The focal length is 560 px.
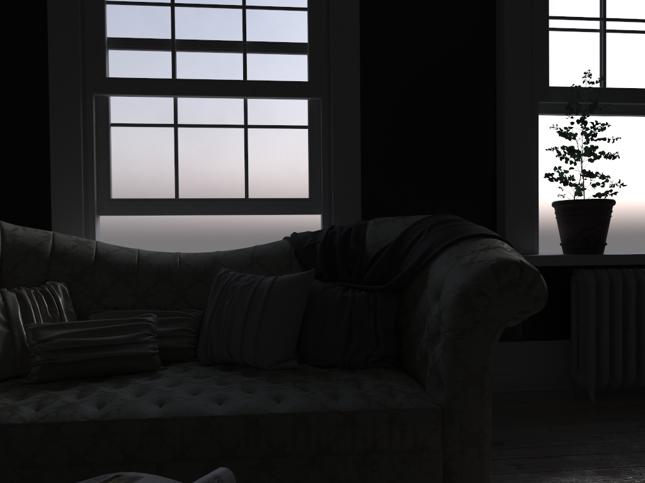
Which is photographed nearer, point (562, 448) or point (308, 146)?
point (562, 448)

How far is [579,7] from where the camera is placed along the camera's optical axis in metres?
3.65

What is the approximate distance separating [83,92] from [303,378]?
7.40ft

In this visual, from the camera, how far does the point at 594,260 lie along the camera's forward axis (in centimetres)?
347

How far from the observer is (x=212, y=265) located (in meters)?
2.90

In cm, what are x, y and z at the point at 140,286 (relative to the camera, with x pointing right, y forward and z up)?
(-91, 279, -17)

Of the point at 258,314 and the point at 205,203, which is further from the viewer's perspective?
the point at 205,203

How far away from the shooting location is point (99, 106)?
3.37m

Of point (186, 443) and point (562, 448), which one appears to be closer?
point (186, 443)

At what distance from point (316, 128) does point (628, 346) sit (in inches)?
92.6

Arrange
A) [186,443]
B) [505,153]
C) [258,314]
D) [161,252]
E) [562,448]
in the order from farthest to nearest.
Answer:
[505,153]
[161,252]
[562,448]
[258,314]
[186,443]

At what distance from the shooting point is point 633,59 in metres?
3.70

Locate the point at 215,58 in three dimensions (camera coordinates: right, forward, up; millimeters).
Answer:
(-652, 3410, 1189)

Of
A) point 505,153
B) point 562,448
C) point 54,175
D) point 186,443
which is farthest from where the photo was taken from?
point 505,153

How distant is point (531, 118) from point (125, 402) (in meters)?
2.98

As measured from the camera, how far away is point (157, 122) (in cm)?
343

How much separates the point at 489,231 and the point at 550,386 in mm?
1848

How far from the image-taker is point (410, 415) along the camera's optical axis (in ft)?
6.44

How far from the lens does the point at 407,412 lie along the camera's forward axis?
6.43ft

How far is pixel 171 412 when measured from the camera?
1912 mm

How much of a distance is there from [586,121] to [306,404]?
2568mm

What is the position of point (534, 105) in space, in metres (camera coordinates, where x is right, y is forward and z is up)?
(1.37, 3.61, 0.95)

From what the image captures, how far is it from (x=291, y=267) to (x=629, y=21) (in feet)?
9.29
